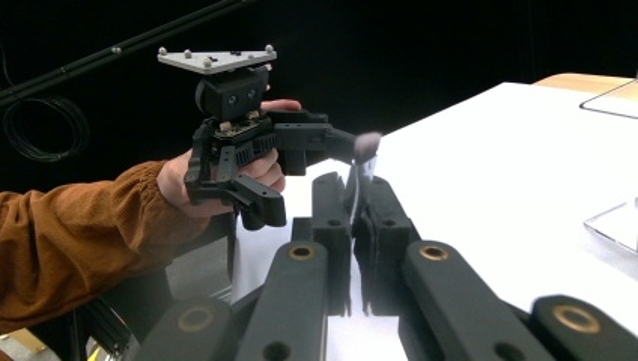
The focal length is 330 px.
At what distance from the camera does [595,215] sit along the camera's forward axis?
252 millimetres

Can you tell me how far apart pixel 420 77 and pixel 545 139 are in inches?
27.62

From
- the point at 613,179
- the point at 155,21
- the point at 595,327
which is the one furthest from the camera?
the point at 155,21

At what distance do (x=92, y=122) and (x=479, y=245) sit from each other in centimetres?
111.6

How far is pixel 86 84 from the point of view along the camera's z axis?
94.8cm

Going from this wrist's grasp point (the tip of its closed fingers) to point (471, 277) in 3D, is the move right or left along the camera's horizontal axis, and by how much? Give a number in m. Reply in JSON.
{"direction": "right", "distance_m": 0.020}

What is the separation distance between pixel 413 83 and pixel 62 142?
1.095 m

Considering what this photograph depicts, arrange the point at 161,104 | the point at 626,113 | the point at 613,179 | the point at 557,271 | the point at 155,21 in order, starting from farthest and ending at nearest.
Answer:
1. the point at 161,104
2. the point at 155,21
3. the point at 626,113
4. the point at 613,179
5. the point at 557,271

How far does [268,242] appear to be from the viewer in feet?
1.282

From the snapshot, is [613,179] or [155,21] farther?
[155,21]

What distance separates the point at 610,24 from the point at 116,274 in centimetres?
138.5

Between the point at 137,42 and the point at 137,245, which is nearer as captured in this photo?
the point at 137,245

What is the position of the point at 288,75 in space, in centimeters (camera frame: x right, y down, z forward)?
(-9.0, -30.6, 96.4)

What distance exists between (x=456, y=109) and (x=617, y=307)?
392mm

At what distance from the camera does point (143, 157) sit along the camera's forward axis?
105.7 centimetres

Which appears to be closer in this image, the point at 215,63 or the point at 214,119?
the point at 215,63

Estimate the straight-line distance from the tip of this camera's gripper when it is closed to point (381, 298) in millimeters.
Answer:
39

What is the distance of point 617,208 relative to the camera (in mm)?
252

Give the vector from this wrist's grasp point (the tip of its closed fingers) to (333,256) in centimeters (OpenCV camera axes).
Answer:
(-0.5, 1.1, -3.6)

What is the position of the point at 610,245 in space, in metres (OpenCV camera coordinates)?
(0.207, 0.047, 0.231)

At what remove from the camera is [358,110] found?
103.5 cm

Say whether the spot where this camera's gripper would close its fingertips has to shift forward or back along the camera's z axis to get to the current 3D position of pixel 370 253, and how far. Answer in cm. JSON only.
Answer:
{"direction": "back", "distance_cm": 3.2}

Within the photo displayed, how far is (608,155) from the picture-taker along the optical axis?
0.308m

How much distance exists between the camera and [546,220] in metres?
0.270

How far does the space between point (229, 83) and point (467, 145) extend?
314 millimetres

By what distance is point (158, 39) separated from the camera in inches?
36.20

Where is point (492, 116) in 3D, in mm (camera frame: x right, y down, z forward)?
(250, -90, 466)
